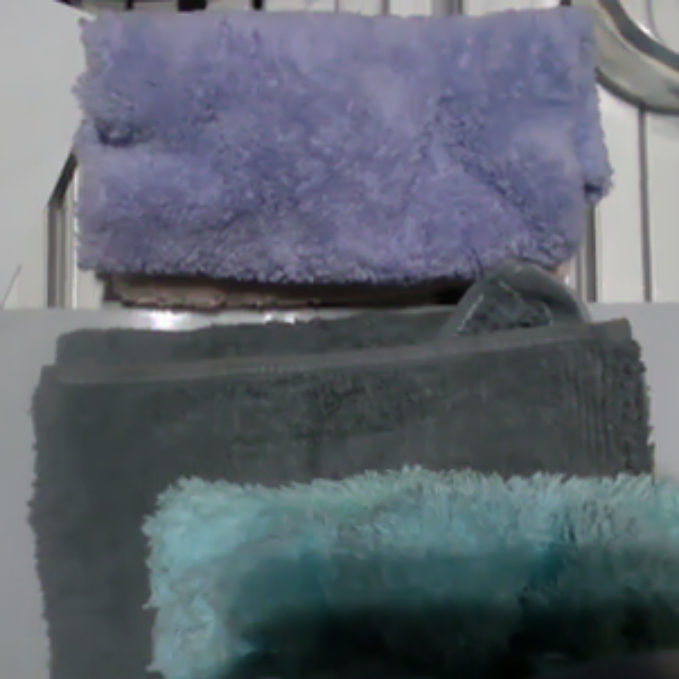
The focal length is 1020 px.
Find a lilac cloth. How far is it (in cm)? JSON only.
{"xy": [319, 147], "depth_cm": 29.2}
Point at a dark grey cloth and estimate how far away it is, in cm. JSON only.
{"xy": [269, 404], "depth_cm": 30.9}
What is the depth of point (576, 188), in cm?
29.2
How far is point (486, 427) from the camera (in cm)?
31.0
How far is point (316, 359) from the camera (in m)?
0.31
